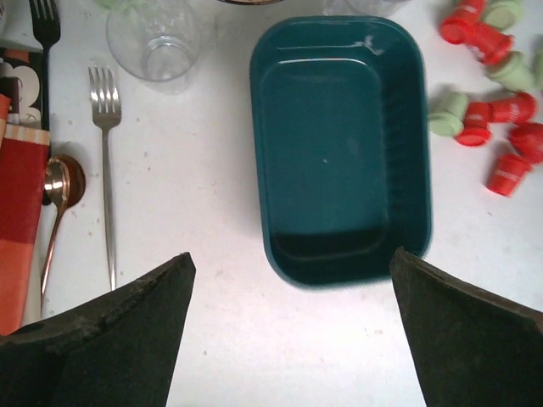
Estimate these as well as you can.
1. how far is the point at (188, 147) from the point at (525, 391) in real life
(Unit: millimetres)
323 mm
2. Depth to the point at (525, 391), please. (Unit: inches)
2.6 in
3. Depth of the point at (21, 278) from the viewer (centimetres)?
30.5 cm
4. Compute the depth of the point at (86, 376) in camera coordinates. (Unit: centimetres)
7.3 cm
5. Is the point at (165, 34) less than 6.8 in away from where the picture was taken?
nope
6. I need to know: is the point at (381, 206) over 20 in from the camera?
nope
